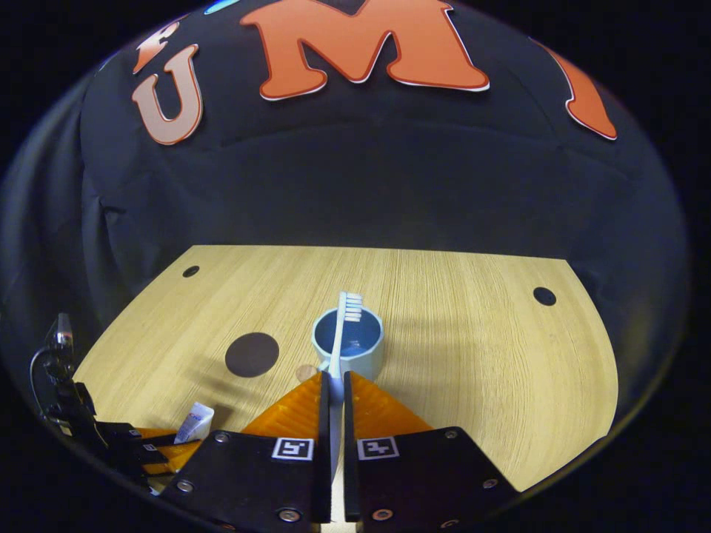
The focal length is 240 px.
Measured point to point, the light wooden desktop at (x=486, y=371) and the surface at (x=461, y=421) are 9 cm apart.
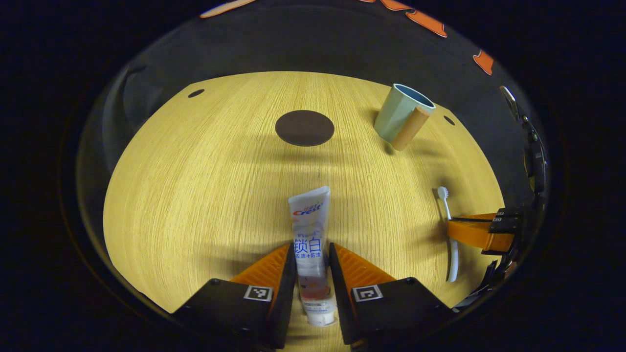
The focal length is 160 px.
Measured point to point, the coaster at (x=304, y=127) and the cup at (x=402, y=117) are 15 cm apart.
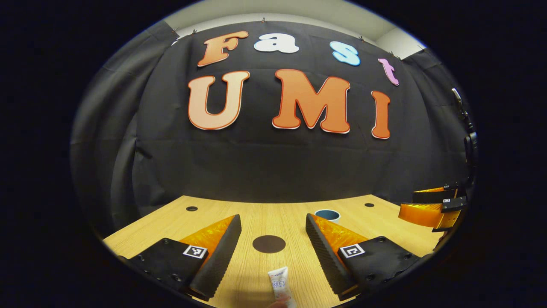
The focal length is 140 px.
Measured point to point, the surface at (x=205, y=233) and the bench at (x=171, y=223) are 34 cm apart.
